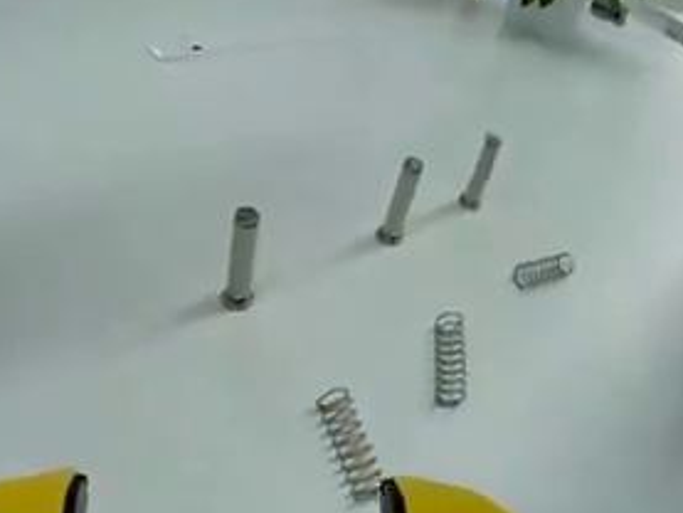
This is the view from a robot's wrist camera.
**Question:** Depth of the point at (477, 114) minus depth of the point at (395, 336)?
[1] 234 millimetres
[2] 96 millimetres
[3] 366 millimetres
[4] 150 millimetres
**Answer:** [1]

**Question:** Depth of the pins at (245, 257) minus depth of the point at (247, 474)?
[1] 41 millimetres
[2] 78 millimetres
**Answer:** [1]

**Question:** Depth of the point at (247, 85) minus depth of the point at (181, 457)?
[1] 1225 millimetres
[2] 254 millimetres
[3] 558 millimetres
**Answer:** [2]

